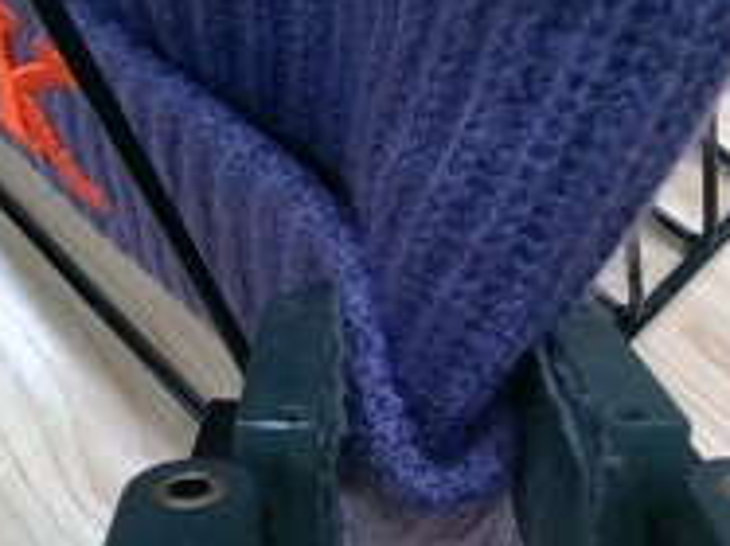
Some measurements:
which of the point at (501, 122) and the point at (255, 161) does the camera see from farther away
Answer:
The point at (255, 161).
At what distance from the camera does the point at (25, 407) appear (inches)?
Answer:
7.8 inches.
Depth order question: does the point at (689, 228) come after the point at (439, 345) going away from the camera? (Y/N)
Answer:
Y.
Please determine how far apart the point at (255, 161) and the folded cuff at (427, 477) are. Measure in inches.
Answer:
1.6 inches.
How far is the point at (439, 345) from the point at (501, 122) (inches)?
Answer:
0.9 inches.
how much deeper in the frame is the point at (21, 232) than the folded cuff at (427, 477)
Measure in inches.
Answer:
5.5 inches.
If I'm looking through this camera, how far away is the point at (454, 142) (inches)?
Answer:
2.9 inches.
